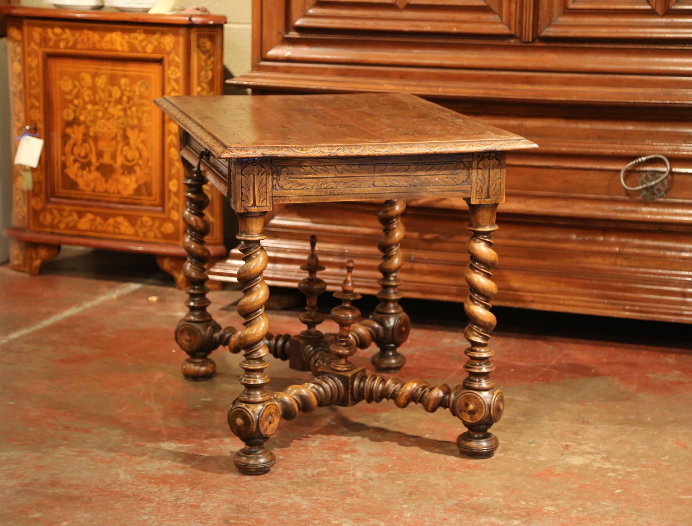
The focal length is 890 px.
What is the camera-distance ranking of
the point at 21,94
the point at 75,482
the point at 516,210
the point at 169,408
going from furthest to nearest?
the point at 21,94 → the point at 516,210 → the point at 169,408 → the point at 75,482

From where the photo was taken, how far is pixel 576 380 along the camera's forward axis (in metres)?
3.13

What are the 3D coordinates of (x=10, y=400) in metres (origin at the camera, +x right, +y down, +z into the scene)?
(-1.07, 0.44, 2.84)

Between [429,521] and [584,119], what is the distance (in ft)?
6.27

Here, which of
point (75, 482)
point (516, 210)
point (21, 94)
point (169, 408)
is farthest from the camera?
point (21, 94)

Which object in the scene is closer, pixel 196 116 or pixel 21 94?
pixel 196 116

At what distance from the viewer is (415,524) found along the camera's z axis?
2109 mm

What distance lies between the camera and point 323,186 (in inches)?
90.6

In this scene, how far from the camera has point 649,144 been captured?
3377mm

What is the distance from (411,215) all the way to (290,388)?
4.35ft

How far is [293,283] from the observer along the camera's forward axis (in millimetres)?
3688

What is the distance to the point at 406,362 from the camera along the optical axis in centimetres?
328

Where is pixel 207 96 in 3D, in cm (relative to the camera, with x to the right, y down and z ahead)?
(-47, -57, 304)

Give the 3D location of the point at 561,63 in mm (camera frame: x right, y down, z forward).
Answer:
(832, -769, 3434)

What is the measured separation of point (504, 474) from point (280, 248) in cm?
166

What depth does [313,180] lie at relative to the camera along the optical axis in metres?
2.29

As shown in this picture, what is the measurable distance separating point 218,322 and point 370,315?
2.38 ft

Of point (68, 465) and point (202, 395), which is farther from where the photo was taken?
point (202, 395)

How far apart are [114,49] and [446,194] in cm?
226

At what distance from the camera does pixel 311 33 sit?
366cm

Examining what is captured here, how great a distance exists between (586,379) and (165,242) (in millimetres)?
2005

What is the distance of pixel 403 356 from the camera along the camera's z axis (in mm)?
3213
